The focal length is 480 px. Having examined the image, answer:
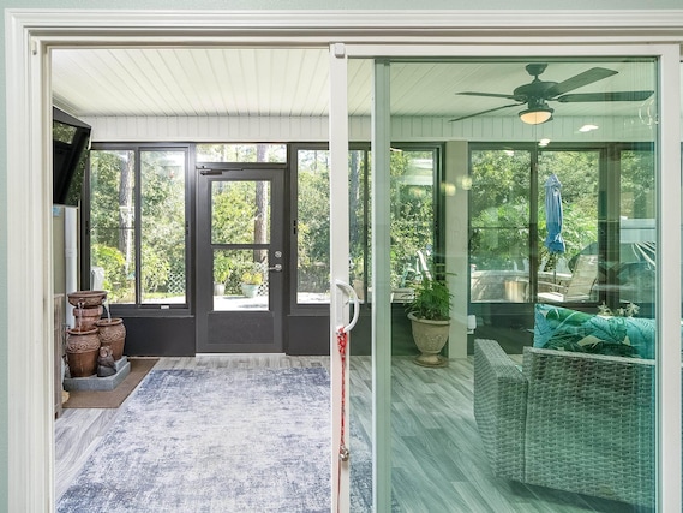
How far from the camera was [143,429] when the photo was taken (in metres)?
3.31

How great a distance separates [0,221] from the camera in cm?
152

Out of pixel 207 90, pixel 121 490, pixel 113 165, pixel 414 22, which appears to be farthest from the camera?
pixel 113 165

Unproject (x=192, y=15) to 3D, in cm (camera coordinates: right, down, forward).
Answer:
(-47, -76, 151)

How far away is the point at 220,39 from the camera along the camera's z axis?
5.09 ft

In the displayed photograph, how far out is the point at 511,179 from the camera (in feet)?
5.25

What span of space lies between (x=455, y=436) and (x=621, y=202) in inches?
38.2

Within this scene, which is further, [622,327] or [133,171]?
[133,171]

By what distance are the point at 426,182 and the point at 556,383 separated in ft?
2.62

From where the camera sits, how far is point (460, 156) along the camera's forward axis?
5.20 feet

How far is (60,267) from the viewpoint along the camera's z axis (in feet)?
16.4

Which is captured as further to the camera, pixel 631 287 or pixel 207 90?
pixel 207 90

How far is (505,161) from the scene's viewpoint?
1592 mm

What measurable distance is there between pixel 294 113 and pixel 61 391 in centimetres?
343

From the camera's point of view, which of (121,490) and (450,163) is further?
(121,490)

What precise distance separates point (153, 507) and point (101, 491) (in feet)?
1.12

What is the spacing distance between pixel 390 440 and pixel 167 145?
4.63 meters

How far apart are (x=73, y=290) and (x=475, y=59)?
491cm

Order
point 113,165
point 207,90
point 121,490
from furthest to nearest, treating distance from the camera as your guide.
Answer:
1. point 113,165
2. point 207,90
3. point 121,490

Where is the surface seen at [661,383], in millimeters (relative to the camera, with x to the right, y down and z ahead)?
(1056, 419, 1573)

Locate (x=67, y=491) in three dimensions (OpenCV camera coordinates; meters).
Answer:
(-1.39, 1.20, 2.47)

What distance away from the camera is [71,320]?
5.02 meters

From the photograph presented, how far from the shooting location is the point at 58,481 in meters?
2.58
